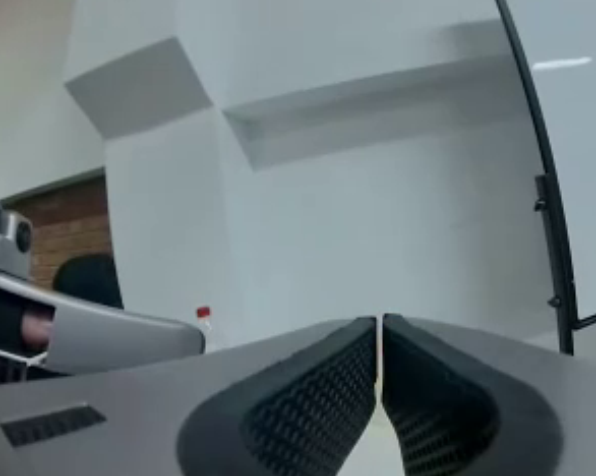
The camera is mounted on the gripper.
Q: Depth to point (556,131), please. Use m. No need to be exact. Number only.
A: 0.42
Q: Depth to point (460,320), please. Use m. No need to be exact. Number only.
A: 0.80
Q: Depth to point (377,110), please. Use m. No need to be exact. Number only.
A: 0.80
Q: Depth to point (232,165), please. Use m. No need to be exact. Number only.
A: 0.80
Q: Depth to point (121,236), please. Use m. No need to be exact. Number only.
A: 0.86
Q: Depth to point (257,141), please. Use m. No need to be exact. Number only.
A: 0.90
